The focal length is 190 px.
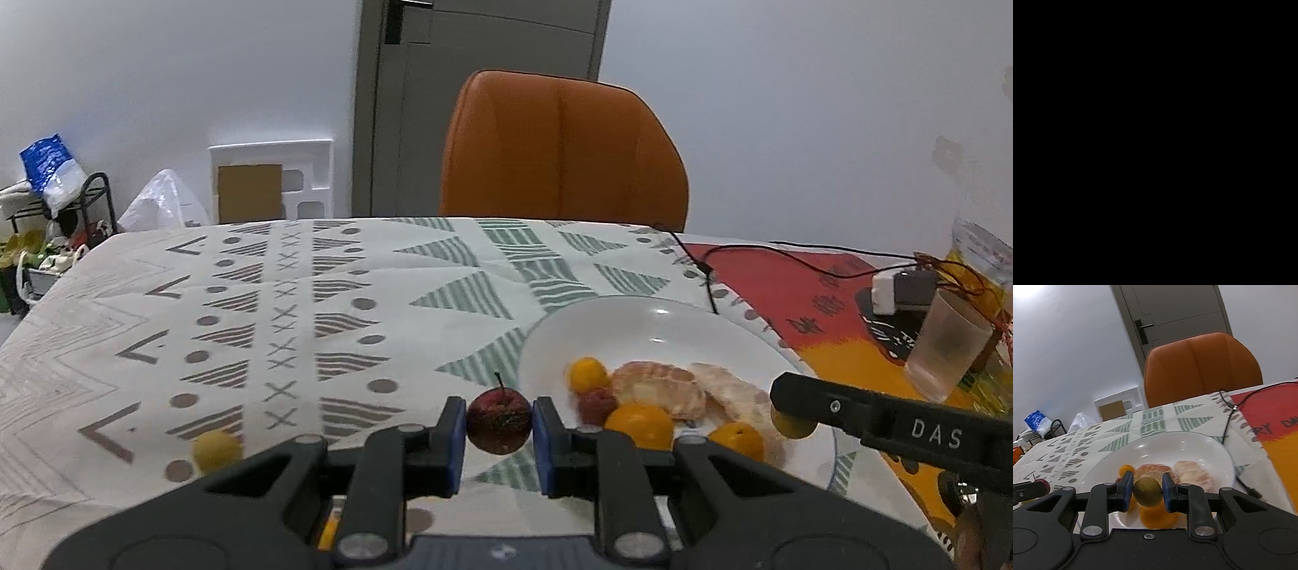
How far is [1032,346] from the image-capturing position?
154.1cm

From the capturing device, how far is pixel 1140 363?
163.3 cm

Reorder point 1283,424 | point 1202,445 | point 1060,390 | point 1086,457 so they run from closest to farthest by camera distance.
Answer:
point 1202,445 → point 1283,424 → point 1086,457 → point 1060,390

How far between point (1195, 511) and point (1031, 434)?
2.25m

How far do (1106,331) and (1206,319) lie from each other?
887 millimetres

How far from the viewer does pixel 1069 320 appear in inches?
57.01

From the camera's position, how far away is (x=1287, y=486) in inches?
7.35

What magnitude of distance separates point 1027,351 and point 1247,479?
2167 mm

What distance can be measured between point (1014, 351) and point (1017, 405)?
0.66 meters

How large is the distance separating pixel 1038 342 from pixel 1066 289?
1.995 ft

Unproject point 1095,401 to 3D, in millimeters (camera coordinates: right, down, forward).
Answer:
(-580, -252, 1766)

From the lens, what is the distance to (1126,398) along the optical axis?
68.93 inches

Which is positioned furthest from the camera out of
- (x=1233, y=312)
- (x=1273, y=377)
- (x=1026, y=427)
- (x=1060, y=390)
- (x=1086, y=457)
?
(x=1026, y=427)

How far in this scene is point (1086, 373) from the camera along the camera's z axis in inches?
66.05

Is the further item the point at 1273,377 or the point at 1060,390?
the point at 1060,390

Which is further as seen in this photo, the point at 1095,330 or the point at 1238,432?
the point at 1095,330

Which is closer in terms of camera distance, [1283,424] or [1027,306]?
[1283,424]

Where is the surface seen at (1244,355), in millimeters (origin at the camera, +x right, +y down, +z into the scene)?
(353, -286, 661)

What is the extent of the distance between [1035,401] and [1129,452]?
2015 millimetres

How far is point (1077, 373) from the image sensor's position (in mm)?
1681

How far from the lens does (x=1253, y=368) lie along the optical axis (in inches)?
25.75

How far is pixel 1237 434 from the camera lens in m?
0.30

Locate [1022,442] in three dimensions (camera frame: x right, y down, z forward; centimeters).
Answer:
(-149.5, 16.2, 177.7)
